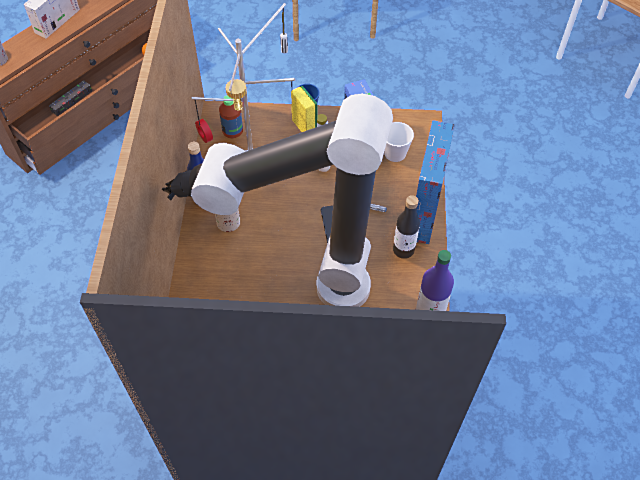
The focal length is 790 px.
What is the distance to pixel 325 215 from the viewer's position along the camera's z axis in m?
2.228

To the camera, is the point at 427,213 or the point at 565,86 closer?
the point at 427,213

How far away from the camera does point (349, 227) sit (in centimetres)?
178.7

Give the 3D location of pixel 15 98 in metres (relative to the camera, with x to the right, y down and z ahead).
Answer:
(-1.259, -0.585, 3.271)

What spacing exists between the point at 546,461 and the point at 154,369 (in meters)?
1.671

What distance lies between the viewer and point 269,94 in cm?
372.4

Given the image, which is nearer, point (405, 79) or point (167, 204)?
point (167, 204)

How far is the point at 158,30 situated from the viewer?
1.852 metres

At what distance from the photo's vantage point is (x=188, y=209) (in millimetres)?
2247

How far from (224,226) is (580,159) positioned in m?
1.979

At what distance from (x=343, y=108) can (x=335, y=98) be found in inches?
85.75

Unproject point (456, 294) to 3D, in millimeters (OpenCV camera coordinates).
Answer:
(543, 217, 3146)

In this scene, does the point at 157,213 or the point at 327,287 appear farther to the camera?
the point at 327,287

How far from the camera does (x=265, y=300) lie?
208.9cm

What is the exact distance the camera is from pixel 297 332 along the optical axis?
149.3 centimetres

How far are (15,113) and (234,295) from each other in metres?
1.626

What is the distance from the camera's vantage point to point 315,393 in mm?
1743

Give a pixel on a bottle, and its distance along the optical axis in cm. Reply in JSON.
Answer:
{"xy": [436, 285], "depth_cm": 187.6}
